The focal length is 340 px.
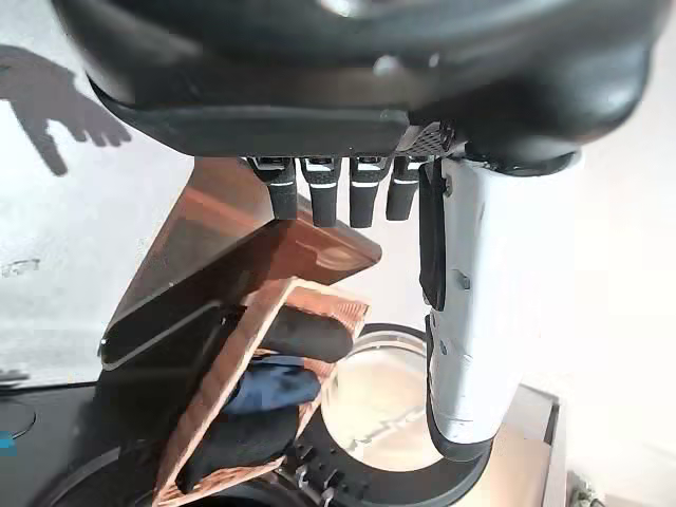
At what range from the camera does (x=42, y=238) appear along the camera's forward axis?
47.7 centimetres

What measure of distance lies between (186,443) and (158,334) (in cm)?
16.0

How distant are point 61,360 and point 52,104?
38.4cm

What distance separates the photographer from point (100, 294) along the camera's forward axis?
0.557 meters

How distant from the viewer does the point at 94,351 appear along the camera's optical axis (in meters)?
0.576

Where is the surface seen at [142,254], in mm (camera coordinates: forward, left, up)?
(591, 353, -8)

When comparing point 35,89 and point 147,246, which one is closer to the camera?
point 35,89

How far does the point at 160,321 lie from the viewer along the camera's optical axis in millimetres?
513

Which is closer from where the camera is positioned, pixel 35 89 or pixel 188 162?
pixel 35 89

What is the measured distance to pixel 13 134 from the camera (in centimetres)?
42.4

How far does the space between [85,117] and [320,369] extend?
1.712 feet

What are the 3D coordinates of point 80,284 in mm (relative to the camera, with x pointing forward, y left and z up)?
(531, 413, -55)

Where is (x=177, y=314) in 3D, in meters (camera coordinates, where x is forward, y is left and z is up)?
(0.497, 0.245, -0.094)

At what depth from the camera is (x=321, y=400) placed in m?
0.624

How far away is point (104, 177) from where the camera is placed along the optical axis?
0.515m

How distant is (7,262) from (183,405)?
30.2 cm

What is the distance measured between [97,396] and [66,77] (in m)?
0.468

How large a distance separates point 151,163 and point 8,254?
0.737 ft

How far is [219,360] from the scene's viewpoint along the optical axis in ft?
1.480

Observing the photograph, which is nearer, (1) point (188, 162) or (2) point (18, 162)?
(2) point (18, 162)

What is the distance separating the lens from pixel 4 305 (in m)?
0.464
